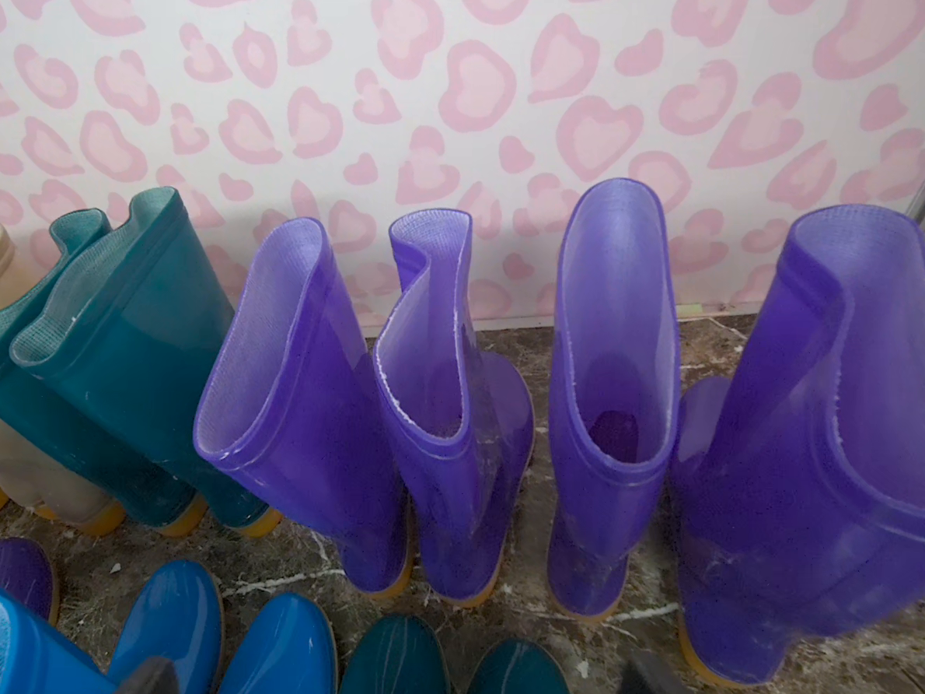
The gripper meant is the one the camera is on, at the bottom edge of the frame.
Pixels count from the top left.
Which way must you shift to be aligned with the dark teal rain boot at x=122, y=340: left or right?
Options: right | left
left
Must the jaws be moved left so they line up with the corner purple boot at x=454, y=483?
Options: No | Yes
No
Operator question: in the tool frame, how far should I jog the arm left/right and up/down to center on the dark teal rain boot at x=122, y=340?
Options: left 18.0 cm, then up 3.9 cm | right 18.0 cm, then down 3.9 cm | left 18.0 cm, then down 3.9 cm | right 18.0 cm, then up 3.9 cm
left 18.0 cm, then down 3.9 cm
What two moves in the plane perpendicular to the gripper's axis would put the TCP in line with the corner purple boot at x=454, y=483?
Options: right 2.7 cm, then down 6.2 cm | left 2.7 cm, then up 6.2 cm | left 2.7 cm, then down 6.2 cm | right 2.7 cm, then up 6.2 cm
right 2.7 cm, then down 6.2 cm
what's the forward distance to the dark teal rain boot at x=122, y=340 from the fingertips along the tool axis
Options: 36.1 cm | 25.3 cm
25.3 cm
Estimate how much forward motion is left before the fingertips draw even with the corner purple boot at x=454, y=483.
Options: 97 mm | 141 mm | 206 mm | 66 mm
141 mm
